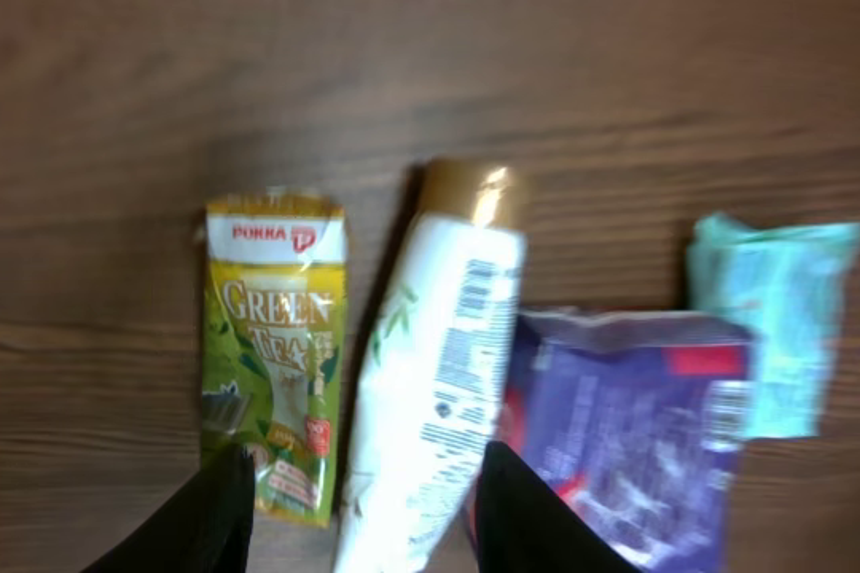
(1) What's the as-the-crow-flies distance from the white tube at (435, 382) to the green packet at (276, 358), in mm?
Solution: 74
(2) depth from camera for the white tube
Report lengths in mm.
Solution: 233
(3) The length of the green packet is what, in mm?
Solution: 129
